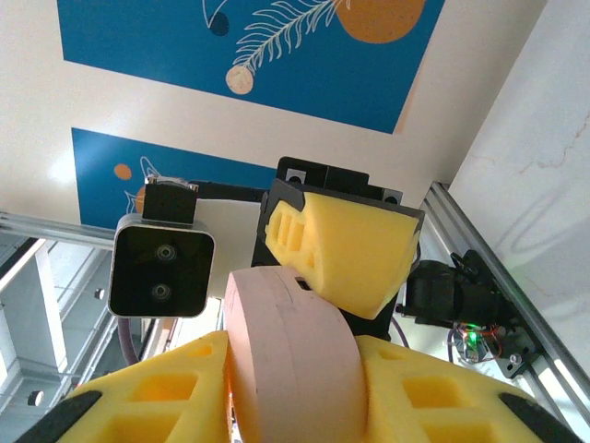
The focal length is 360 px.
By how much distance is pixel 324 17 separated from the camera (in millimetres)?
595

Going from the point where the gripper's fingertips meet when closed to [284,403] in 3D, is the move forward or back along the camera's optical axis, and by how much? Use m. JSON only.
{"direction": "back", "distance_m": 0.027}

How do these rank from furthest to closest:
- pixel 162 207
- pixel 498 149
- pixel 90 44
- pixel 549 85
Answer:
pixel 90 44, pixel 498 149, pixel 549 85, pixel 162 207

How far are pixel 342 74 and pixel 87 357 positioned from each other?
5.08m

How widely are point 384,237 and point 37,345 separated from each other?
16.134ft

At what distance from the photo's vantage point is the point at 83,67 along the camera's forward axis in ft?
2.10

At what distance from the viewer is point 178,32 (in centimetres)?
60.8

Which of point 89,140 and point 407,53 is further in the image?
point 89,140

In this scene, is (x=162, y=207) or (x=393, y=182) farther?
(x=393, y=182)

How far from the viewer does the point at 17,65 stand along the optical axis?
2.100 feet

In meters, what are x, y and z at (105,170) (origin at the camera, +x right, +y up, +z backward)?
(-0.387, 0.103, -0.746)

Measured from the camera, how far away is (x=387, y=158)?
2.409ft

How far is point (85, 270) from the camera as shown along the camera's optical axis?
4602 millimetres

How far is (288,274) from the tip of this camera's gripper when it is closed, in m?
0.02

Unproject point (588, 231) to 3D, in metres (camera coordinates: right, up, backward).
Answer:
(0.336, -0.013, -0.405)

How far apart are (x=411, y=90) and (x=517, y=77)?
0.548 ft

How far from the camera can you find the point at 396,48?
620mm

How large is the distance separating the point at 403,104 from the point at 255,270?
0.66m

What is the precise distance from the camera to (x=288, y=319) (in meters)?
0.08

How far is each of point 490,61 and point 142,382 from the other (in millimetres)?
746

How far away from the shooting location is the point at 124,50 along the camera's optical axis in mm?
623

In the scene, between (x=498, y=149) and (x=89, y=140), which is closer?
(x=498, y=149)

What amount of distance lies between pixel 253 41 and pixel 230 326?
2.051ft

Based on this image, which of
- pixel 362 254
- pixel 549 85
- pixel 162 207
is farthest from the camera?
pixel 549 85

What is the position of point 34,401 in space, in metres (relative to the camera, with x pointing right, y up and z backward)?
(-2.790, -1.958, -3.877)

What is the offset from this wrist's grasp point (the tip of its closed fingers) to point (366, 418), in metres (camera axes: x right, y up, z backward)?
(0.014, -0.008, 0.018)

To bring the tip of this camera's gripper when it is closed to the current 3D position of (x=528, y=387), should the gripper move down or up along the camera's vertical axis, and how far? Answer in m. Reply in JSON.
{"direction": "down", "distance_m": 0.173}
